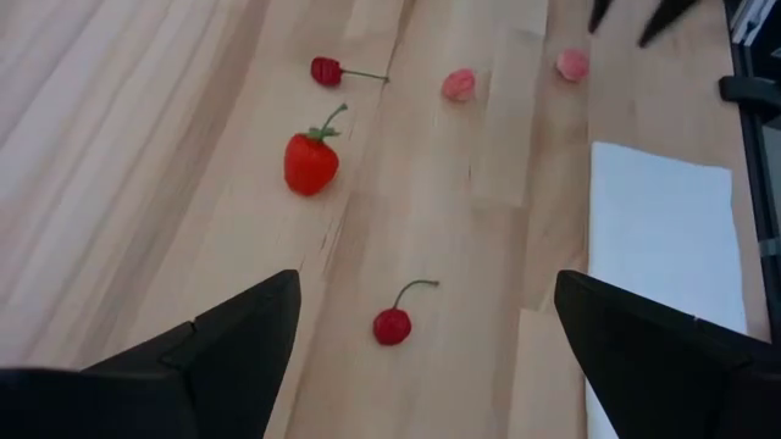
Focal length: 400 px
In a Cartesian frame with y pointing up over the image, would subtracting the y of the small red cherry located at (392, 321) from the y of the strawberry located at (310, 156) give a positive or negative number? Positive.
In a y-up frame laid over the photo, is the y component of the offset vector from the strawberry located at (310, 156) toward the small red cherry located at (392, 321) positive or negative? Negative.
